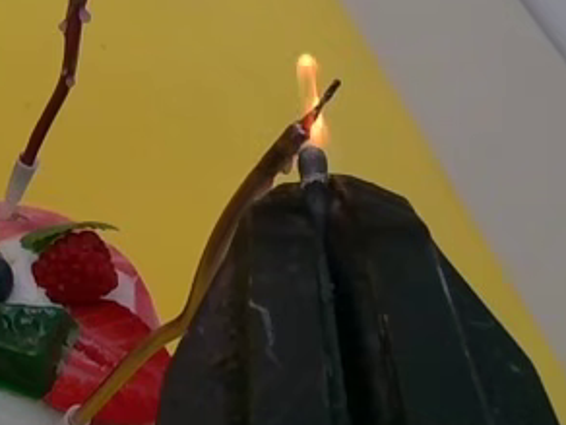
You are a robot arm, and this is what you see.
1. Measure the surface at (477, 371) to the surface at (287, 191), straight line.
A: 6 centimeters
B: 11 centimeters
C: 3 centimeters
C
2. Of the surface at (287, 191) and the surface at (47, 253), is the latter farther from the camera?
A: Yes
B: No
A
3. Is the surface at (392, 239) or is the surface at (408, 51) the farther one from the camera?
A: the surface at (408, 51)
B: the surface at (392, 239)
A
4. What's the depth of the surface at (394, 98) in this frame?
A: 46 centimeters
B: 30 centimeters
A
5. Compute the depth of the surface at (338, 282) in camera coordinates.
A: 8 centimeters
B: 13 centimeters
A
